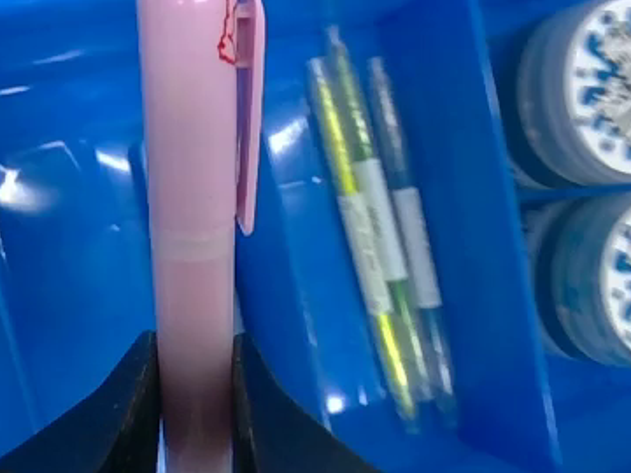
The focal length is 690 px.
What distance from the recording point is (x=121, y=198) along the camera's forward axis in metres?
0.239

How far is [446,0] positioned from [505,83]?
36 mm

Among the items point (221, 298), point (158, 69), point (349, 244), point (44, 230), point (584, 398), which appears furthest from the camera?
point (584, 398)

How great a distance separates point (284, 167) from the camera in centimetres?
26.2

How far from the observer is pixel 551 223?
10.24 inches

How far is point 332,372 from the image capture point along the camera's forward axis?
0.272 meters

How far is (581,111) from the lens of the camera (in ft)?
0.756

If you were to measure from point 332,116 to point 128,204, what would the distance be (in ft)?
0.274

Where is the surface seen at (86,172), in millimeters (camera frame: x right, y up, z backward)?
(-80, 23, -234)

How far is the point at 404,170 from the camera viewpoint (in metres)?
0.274

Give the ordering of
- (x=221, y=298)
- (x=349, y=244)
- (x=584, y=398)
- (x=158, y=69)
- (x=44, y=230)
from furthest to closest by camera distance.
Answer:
(x=584, y=398) > (x=349, y=244) > (x=44, y=230) > (x=221, y=298) > (x=158, y=69)

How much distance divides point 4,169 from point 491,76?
0.174 meters

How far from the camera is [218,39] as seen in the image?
0.095 m

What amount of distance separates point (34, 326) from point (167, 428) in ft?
0.397

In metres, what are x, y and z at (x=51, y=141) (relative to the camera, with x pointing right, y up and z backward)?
(-0.091, 0.033, -0.229)

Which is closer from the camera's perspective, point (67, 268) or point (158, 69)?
point (158, 69)

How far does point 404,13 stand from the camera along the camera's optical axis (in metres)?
0.258

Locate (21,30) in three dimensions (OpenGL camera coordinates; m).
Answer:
(-0.075, 0.053, -0.168)

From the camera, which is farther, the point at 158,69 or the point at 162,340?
the point at 162,340

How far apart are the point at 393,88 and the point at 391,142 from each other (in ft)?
0.071

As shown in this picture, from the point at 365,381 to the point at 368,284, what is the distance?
4.0 centimetres

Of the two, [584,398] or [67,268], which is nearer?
[67,268]

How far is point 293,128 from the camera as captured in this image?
10.37 inches
